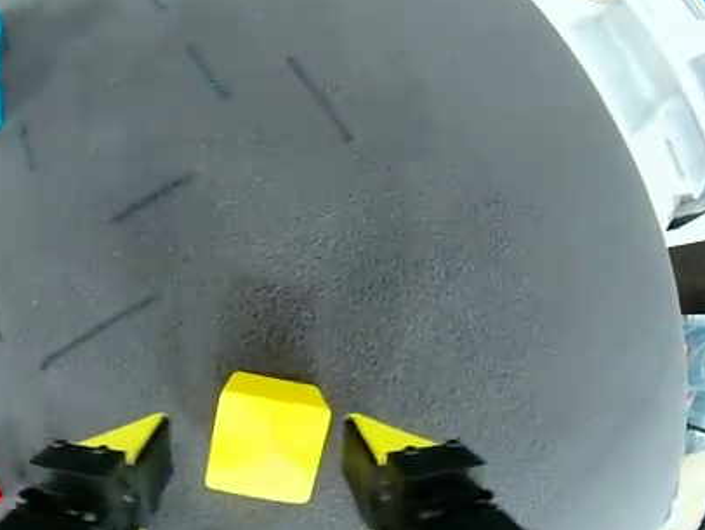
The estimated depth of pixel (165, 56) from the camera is 12.5 centimeters.
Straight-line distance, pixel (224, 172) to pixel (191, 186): 1.3 centimeters.
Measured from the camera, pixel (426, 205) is 13.9 centimeters away.
